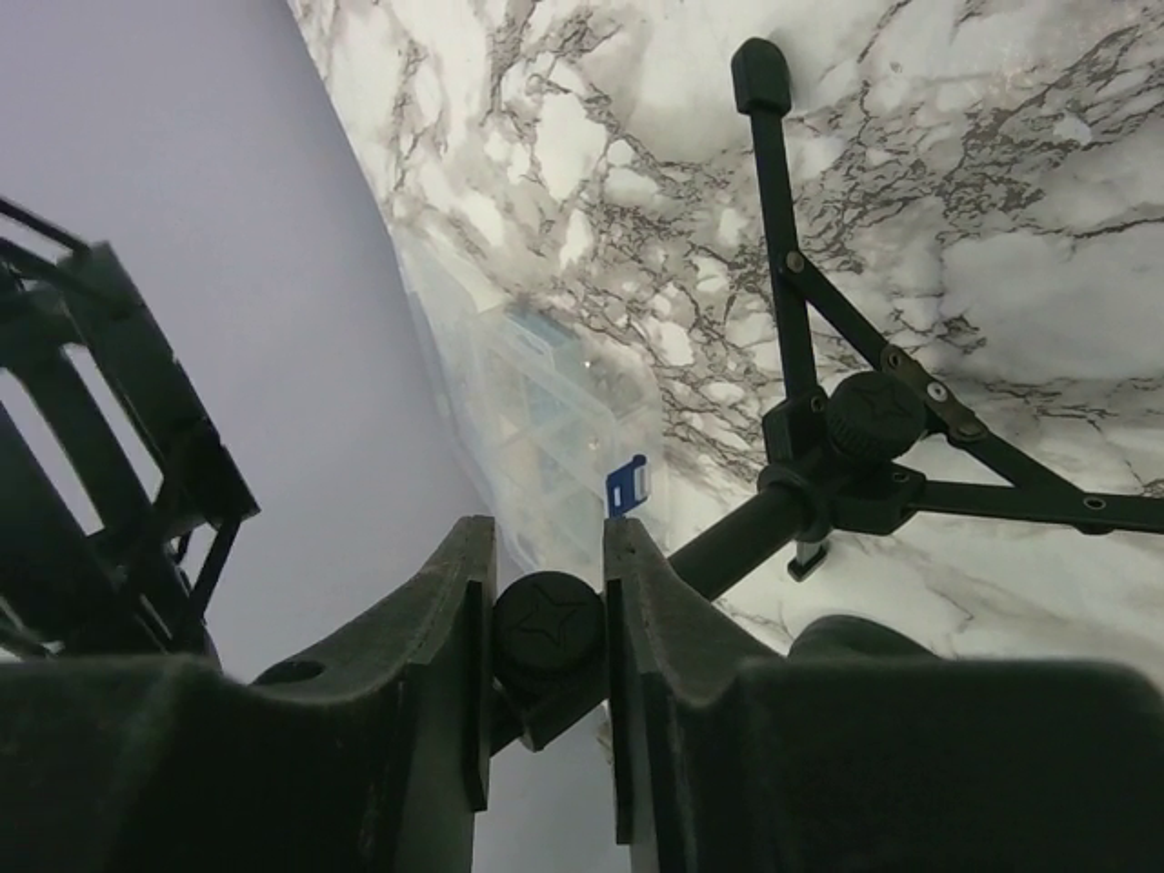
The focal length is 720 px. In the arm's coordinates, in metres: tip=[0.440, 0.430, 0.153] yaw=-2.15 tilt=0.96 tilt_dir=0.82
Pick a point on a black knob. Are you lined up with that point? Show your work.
Black knob: at (875, 417)
Where the gripper would land if it went straight down: (814, 392)
Error right in the image ≈ 0.017 m
Error up in the image ≈ 0.003 m
Image right, in the arm's axes = (cos(yaw), sin(yaw)) = (cos(-2.15), sin(-2.15)) = (-0.547, -0.837)
Image up, in the arm's axes = (-sin(yaw), cos(yaw)) = (0.837, -0.547)
Move = error right × image right + error up × image up = 0.017 × (-0.547, -0.837) + 0.003 × (0.837, -0.547) = (-0.007, -0.016) m
Goal = tip + move = (0.440, 0.430) + (-0.007, -0.016) = (0.433, 0.414) m
Length of the move = √((-0.007)² + (-0.016)²) = 0.017 m
Lined up (within 0.02 m)? 0.017 < 0.02, so yes
